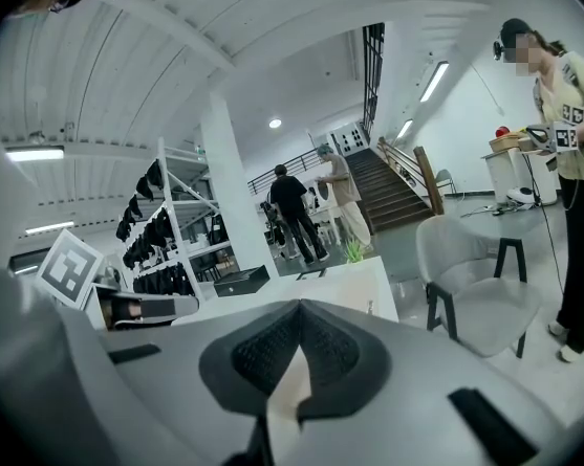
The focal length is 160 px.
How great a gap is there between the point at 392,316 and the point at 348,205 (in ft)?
6.179

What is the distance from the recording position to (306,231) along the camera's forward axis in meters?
2.543

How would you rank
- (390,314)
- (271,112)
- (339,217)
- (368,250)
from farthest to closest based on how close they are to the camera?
(271,112)
(339,217)
(368,250)
(390,314)

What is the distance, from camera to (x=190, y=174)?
61.39 inches

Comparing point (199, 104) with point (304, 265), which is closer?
point (199, 104)

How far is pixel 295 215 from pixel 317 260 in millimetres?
833

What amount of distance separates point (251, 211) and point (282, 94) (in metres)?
6.030

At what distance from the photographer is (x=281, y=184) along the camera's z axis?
245.1 cm

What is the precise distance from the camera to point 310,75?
4.163 m

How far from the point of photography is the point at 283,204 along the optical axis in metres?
2.526

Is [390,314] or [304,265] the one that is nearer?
[390,314]

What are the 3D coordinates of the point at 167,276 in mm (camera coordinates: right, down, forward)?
(-1017, 368, 1105)

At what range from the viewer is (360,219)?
6.471 feet

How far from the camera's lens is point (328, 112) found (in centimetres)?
566.6

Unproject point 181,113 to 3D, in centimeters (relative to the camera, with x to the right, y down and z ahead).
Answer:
(-146.4, -152.0, 152.4)

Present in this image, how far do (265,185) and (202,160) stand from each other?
585.5 centimetres

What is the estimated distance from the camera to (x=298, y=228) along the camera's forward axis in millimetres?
2567

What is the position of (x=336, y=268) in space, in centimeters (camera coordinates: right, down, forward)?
(17.5, 14.5, 61.6)

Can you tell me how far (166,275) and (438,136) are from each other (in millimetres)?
5465

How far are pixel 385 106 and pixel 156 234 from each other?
14.828 feet

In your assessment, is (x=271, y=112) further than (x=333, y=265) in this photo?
Yes

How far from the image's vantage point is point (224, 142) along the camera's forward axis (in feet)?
4.570

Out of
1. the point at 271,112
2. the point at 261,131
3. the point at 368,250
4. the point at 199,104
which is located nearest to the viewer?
the point at 199,104
